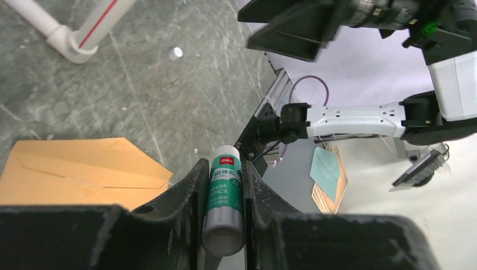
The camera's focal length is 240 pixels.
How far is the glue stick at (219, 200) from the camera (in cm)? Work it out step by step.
Actual span ≈ 1.2 cm
Edges: (207, 201), (242, 200)
Span in the image = √((242 − 207)² + (201 − 200)²) = 35 px
Distance = focal length × actual span / span in the image = 240 × 1.2 / 35 = 8.2 cm
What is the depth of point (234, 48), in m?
0.66
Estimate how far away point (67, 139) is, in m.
0.33
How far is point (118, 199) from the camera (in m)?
0.37
